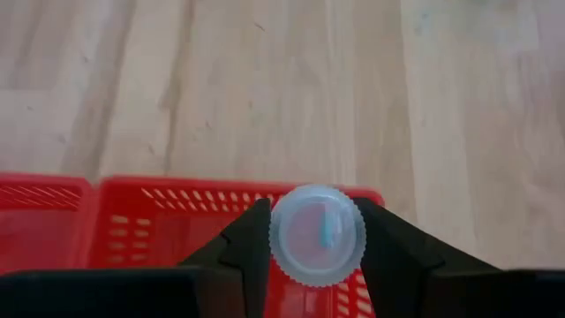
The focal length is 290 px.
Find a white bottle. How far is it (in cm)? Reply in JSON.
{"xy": [317, 233], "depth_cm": 9.0}
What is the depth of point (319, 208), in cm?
9.2
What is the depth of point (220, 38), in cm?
24.0
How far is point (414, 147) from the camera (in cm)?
22.9
